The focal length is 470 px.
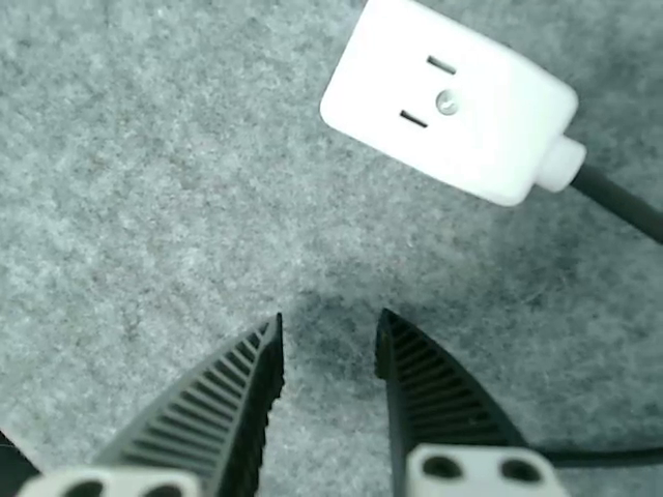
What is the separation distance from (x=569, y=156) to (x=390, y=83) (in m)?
0.040

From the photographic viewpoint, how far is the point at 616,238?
11.6cm

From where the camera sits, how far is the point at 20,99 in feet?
0.385

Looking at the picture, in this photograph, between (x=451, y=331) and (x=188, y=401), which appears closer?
(x=188, y=401)

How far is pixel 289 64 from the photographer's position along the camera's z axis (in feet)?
0.369

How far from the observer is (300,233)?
0.120 metres

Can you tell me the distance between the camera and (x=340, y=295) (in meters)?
0.123

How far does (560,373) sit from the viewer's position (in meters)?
0.124

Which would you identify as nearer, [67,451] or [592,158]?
[592,158]

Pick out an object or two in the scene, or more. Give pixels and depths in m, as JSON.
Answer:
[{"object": "outlet socket", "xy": [452, 104], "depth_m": 0.094}]

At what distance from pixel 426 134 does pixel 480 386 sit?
52mm

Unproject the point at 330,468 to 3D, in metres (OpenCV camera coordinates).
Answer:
(0.001, 0.062, 0.133)

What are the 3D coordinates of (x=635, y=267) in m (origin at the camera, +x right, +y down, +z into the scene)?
(0.077, 0.005, 0.117)

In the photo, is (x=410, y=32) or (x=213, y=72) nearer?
(x=410, y=32)

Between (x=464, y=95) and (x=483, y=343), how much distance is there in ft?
0.212

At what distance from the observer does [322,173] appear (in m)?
0.117

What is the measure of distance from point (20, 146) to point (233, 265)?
0.204 feet

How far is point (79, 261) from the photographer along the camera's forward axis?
0.125 metres
